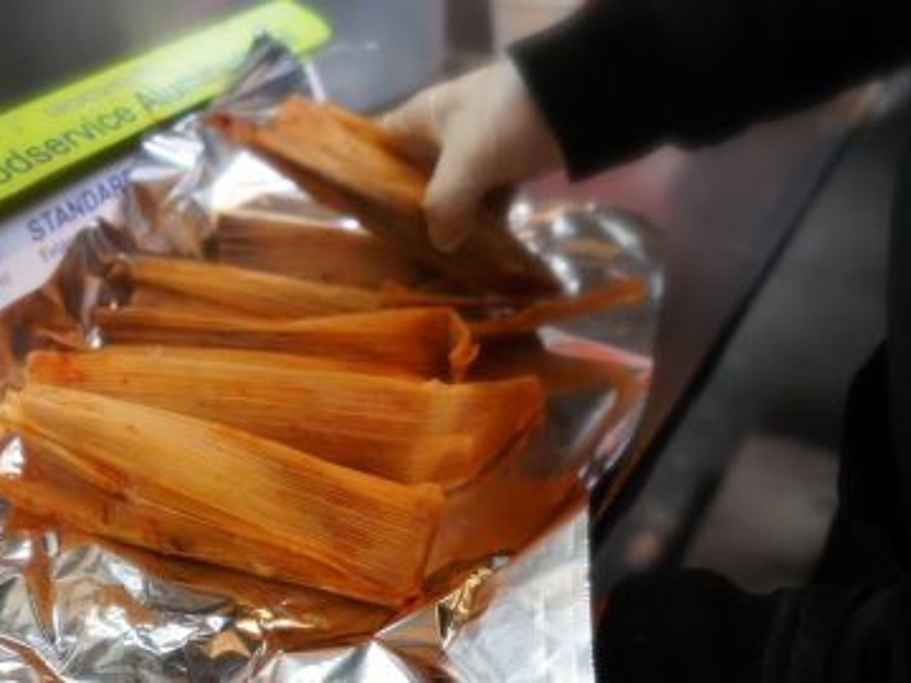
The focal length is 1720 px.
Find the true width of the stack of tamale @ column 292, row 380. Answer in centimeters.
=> Looks like 23.2 cm.
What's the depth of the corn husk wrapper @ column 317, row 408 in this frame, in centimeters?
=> I'd say 59.9 cm.
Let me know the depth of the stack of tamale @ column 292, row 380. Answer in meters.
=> Depth: 0.606 m.
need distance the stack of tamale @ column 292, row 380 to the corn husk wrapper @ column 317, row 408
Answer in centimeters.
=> Roughly 1.5 cm.
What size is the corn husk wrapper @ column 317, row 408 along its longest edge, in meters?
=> I make the corn husk wrapper @ column 317, row 408 about 0.178 m.
